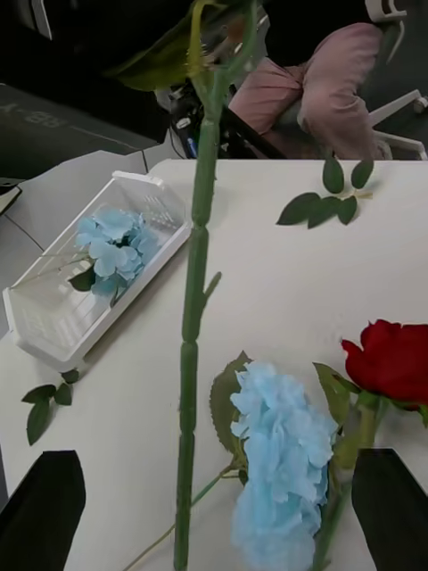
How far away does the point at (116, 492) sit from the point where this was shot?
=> 42.3 cm.
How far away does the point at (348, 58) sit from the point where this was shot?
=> 106.8 cm.
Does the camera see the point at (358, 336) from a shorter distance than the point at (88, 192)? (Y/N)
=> Y.
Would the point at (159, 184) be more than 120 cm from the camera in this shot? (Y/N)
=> N.
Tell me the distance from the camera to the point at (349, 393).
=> 31.1 cm.
